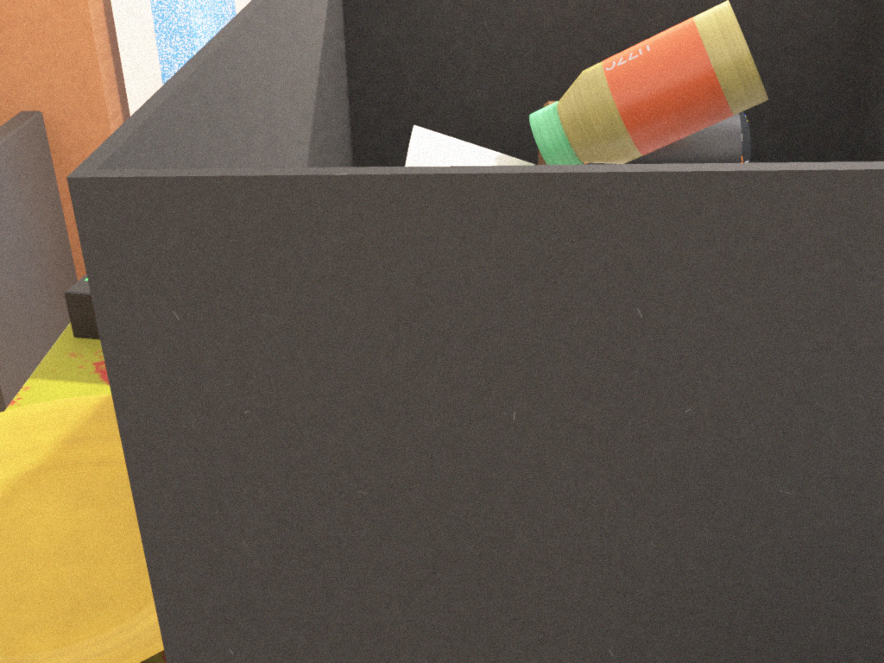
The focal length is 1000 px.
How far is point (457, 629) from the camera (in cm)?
23.4
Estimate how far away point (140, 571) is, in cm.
40.7
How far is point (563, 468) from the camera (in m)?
0.212
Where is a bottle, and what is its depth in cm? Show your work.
Pixel: (653, 94)
Edge pixels: (538, 144), (749, 49)
Apparent size = √((749 − 538)² + (144 − 49)²) = 231 px
Physical size ≈ 9.3 cm
Depth = focal length × physical size ÷ apparent size = 1000 × 9.3 ÷ 231 = 40.3 cm
